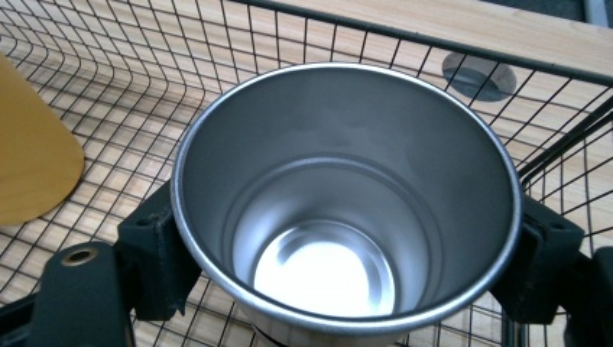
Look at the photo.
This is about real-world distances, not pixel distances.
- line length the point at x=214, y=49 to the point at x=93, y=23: 98 millimeters.
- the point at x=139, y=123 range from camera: 189 millimeters.
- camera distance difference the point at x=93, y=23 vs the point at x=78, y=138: 49 millimeters.
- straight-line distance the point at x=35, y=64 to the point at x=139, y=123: 95 millimeters.
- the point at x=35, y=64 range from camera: 210 millimeters.
